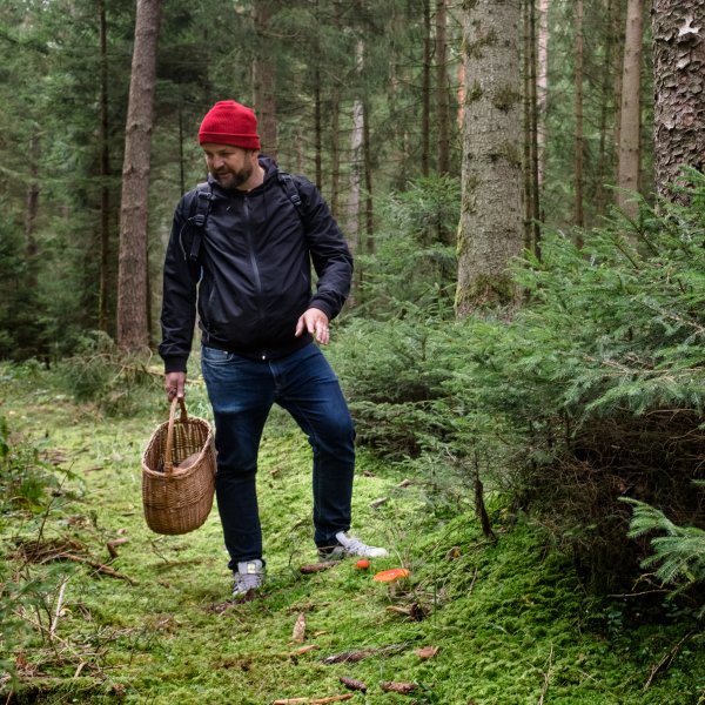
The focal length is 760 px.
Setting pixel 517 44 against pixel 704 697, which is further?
pixel 517 44

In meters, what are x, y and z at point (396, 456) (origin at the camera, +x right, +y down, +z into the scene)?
(0.36, 0.85, 6.17)

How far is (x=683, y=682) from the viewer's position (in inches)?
91.0

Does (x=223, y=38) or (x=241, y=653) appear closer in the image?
(x=241, y=653)

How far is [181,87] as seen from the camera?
1819 centimetres

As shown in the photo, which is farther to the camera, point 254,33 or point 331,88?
point 331,88

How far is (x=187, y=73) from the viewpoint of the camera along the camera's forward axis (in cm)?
1855

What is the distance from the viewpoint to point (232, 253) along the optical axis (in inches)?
159

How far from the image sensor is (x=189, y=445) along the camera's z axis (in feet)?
15.6

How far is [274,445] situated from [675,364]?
18.8ft

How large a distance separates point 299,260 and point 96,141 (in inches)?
606

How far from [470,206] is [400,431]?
1.85 metres

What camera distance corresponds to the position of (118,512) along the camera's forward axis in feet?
19.9

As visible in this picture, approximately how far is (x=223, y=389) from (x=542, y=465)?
1812mm

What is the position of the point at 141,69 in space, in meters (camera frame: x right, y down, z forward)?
(-3.65, -4.89, 13.12)

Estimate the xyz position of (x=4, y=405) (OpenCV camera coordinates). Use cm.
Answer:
(-533, 82, 1160)

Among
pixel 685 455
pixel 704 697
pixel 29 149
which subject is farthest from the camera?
pixel 29 149

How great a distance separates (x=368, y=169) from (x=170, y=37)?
5.62m

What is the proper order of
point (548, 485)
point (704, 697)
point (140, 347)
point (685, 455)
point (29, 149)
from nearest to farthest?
point (704, 697) → point (685, 455) → point (548, 485) → point (140, 347) → point (29, 149)

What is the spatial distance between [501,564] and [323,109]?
64.4 feet

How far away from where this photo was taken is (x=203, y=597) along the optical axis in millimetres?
4219

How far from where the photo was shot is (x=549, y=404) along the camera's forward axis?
2861mm

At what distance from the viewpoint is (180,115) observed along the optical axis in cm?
1898
